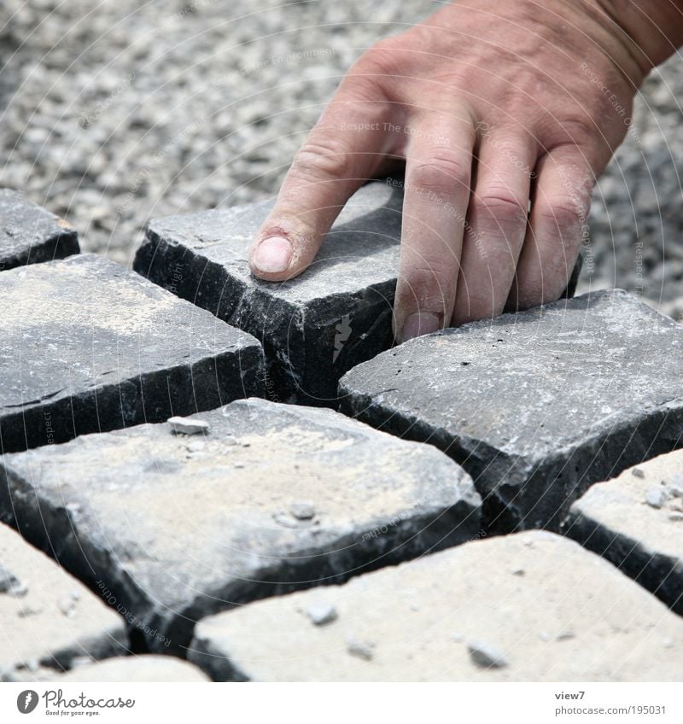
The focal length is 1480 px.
camera to the gray stone block located at <301, 304> distance pls
Roughly is fine. 44 cm
Actual length of the gray stone block located at <301, 304>, please. Roughly is fine. 14 cm
